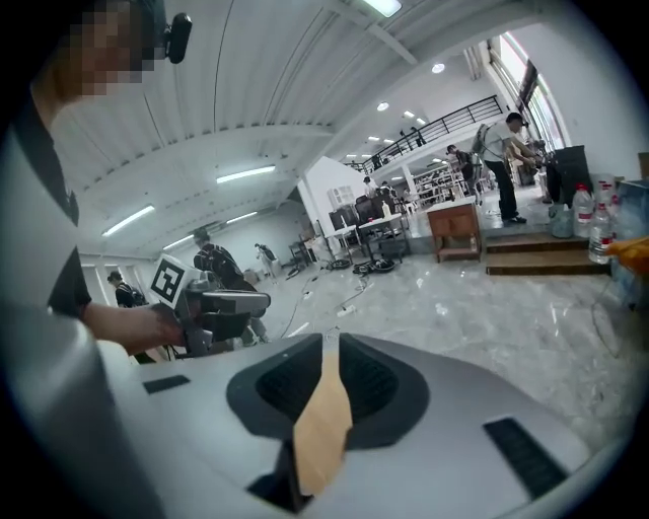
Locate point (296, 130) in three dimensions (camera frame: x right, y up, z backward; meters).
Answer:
(-0.569, 2.125, -2.086)

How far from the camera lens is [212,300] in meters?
0.184

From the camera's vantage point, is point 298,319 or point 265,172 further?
point 265,172

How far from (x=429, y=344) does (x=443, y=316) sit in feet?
1.015

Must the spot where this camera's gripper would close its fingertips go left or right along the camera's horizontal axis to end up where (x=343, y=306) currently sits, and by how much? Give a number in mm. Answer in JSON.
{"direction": "right", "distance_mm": 169}

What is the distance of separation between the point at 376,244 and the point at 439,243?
54.66 inches

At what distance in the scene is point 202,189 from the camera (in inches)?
99.00

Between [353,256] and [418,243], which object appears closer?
[418,243]

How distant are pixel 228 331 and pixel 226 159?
3.183 meters

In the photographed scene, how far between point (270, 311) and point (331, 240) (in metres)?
2.408

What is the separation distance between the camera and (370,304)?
169.5cm

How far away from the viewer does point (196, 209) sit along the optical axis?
3063mm

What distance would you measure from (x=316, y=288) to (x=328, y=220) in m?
2.194

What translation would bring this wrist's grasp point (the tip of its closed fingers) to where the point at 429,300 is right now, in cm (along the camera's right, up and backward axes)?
(98.7, -38.2, -121.8)

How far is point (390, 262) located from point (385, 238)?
1.971 feet

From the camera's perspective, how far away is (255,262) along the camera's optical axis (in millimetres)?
4579

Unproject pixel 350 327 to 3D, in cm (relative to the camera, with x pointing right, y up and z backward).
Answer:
(20.1, -72.2, -145.2)

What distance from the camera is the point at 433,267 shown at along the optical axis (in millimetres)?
1858

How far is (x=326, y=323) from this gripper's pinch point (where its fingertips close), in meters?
1.710

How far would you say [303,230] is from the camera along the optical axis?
517.1cm

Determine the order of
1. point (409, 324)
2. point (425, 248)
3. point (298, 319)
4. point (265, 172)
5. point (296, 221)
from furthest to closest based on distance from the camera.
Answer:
point (296, 221), point (265, 172), point (425, 248), point (298, 319), point (409, 324)

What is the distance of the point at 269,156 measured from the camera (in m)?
2.730

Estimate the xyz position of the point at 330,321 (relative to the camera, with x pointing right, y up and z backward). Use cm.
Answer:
(-0.5, -75.1, -167.1)

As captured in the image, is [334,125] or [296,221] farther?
[296,221]

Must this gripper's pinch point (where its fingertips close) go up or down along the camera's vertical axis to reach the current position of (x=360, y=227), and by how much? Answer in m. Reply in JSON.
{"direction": "up", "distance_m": 0.605}

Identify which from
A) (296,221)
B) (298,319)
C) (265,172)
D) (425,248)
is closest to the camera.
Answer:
(298,319)

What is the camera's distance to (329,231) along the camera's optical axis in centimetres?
422.1
